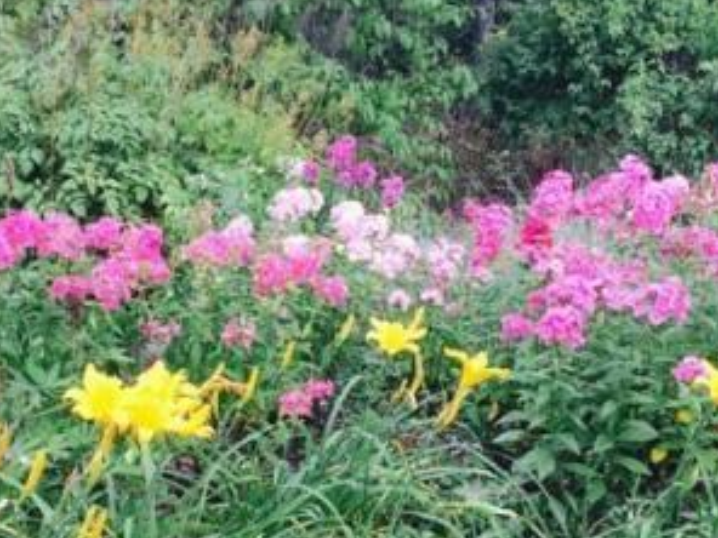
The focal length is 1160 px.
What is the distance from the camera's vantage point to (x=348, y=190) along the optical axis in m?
5.56

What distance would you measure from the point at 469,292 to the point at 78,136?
7.28 feet

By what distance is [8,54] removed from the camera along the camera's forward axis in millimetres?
5593

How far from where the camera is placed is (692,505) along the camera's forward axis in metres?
2.66

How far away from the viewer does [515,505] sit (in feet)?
8.78

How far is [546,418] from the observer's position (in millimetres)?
2723

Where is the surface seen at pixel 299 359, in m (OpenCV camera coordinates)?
(-0.15, 0.24, 3.03)

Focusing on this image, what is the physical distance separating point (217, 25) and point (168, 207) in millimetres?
2417

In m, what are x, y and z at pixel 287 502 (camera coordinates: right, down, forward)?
(-0.14, 0.48, 2.36)

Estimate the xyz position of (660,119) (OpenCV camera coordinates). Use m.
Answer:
(1.89, -0.93, 7.25)

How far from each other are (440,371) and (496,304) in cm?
24

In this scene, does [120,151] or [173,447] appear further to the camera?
[120,151]

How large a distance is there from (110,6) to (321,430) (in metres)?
3.85

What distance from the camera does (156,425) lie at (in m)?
1.75

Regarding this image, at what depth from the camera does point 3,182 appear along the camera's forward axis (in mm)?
4316

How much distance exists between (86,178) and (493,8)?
596 centimetres

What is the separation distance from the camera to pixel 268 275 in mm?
2871

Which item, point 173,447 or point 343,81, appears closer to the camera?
point 173,447

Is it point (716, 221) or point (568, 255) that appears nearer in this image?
point (568, 255)

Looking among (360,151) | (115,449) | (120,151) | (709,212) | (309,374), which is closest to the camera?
(115,449)

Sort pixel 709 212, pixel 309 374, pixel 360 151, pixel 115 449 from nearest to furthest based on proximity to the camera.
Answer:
1. pixel 115 449
2. pixel 309 374
3. pixel 709 212
4. pixel 360 151

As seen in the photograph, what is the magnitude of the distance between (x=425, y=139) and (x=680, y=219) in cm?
341

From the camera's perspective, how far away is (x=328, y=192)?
211 inches
